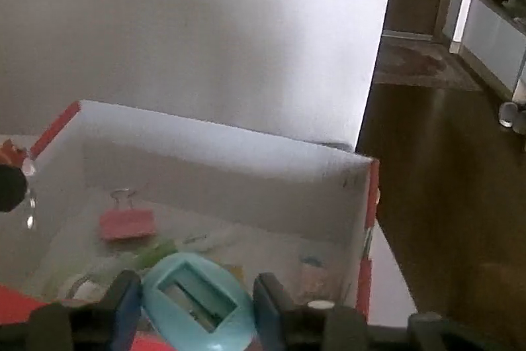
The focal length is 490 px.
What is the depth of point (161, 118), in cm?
42.3
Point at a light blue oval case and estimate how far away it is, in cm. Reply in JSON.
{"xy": [196, 303], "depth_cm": 14.6}
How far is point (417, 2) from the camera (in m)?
2.606
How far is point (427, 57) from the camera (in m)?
2.521
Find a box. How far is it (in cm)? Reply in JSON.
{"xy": [277, 202], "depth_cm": 43.4}
